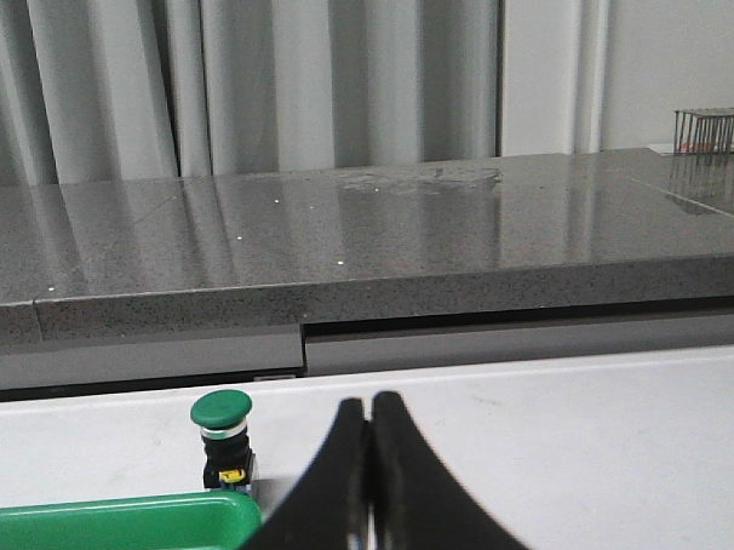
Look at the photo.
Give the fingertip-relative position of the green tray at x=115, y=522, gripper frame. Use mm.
158 to the left, 202 down, 196 forward

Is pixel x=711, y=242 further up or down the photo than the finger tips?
up

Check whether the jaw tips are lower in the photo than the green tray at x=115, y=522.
no

